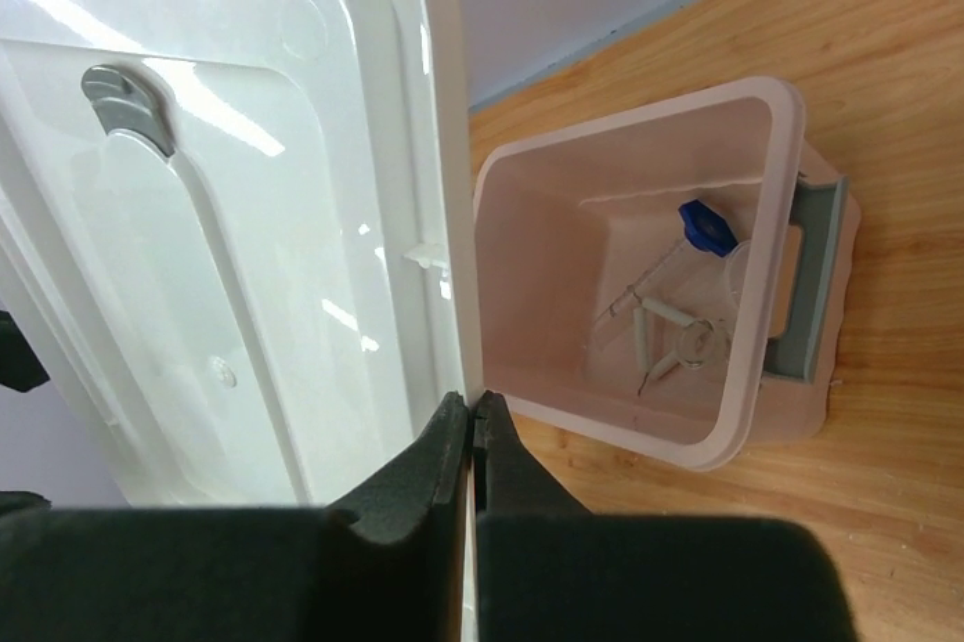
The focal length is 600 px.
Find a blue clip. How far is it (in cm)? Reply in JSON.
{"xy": [707, 228], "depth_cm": 45.1}
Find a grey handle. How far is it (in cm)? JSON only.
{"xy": [818, 206], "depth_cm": 30.0}
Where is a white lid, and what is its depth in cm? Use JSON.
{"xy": [255, 349], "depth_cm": 20.2}
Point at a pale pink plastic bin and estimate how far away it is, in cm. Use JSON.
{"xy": [585, 187], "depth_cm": 53.2}
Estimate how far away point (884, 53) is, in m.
0.408
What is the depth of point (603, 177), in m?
0.501
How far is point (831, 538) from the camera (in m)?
0.381
